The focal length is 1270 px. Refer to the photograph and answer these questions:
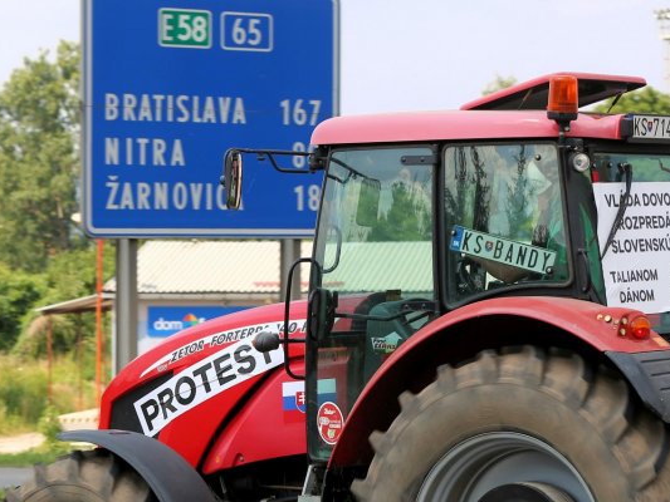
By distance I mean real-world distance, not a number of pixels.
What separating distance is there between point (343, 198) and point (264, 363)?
1.11 m

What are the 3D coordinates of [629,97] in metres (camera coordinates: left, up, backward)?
(-3.79, 1.99, -16.33)

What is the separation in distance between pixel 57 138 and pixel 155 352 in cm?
4709

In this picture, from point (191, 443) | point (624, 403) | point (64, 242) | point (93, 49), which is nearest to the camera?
point (624, 403)

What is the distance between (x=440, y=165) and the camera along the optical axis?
16.5ft

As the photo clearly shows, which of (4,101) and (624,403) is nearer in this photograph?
(624,403)

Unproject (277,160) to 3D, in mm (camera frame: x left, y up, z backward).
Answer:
(435, 686, -9569)

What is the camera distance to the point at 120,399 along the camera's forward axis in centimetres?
654

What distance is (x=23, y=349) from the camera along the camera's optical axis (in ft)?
105

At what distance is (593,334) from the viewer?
422cm

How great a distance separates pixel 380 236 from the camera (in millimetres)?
5244

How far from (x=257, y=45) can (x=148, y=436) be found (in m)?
4.05

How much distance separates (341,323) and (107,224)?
4.04m

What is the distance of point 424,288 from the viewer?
16.7 ft

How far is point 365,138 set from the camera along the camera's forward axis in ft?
17.1

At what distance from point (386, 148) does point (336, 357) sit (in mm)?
917

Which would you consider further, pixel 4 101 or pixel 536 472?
pixel 4 101

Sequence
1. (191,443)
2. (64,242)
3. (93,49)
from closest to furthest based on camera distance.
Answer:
(191,443) < (93,49) < (64,242)

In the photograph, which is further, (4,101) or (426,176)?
(4,101)

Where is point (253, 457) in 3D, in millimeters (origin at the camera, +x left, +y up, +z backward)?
(390, -987, -6064)

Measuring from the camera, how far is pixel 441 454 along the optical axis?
455cm

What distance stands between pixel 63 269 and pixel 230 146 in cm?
3024

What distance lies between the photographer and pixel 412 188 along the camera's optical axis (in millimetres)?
5129
